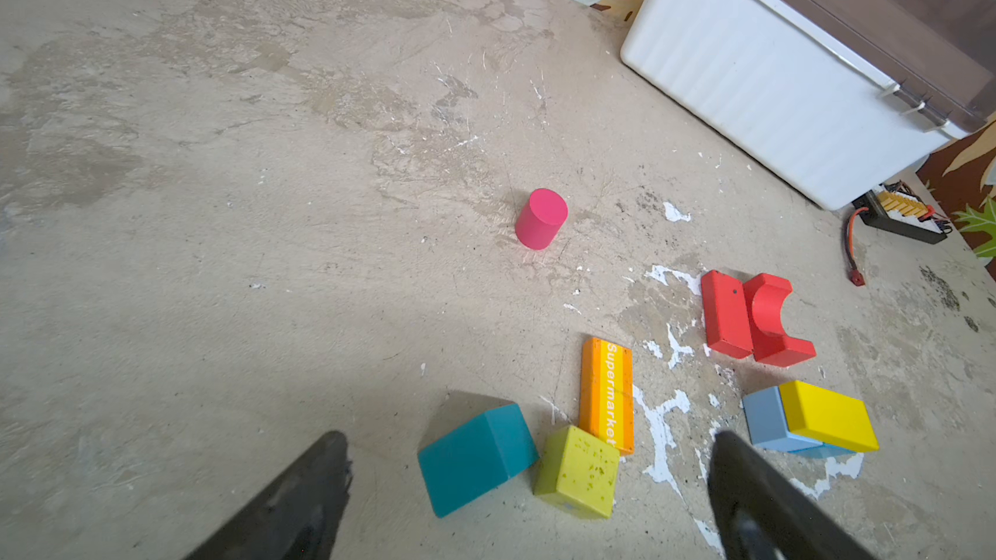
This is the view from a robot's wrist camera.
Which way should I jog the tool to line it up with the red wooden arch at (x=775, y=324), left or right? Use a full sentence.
Measured against the claw, the red wooden arch at (x=775, y=324) lies right.
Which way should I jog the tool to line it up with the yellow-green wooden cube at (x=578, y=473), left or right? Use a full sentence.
Measured against the claw, the yellow-green wooden cube at (x=578, y=473) lies right.
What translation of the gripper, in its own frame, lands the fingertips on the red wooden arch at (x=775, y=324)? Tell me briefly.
Go 0.204 m right, 0.119 m down and 0.192 m forward.
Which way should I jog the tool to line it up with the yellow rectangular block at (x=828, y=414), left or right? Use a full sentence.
Measured against the claw, the yellow rectangular block at (x=828, y=414) lies right.
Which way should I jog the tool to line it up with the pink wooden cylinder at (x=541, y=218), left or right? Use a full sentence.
Measured against the claw, the pink wooden cylinder at (x=541, y=218) lies right.
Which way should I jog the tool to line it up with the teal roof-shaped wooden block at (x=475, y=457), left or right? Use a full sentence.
Measured against the claw, the teal roof-shaped wooden block at (x=475, y=457) lies left.
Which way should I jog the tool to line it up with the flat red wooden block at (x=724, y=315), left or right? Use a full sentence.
Measured against the claw, the flat red wooden block at (x=724, y=315) lies right.
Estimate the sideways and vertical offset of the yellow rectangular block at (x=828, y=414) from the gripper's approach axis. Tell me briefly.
You'd move 0.189 m right and 0.117 m down.
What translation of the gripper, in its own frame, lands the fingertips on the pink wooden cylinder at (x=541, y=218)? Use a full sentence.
The gripper should go 0.011 m right, 0.023 m down and 0.178 m forward.
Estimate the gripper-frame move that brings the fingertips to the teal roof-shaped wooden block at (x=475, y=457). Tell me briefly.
Move 0.024 m left, 0.082 m down and 0.059 m forward.
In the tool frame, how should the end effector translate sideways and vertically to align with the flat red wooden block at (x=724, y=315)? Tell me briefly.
You'd move 0.151 m right and 0.099 m down.
